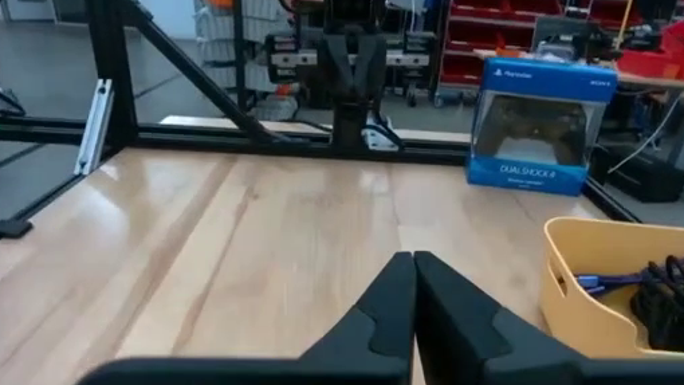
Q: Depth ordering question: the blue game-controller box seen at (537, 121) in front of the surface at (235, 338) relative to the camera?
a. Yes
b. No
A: b
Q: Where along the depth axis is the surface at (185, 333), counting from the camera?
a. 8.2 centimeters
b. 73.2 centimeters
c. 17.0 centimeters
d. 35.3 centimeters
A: d
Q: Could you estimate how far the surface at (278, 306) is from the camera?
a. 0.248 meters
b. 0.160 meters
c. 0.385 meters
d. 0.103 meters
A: c
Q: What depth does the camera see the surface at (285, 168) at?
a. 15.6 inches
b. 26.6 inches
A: b
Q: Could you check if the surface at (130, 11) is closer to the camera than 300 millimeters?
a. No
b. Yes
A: a
